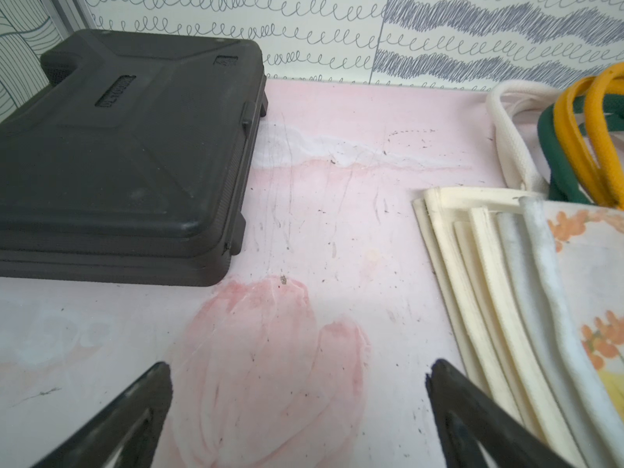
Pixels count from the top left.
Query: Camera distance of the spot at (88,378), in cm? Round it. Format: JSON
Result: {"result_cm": 14}
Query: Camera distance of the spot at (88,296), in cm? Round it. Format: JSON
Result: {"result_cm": 16}
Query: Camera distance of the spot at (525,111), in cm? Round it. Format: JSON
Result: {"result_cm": 31}
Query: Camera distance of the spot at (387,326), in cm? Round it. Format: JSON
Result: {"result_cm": 17}
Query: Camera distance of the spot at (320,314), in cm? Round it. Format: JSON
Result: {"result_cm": 17}
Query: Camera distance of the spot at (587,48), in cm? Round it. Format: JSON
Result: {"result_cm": 36}
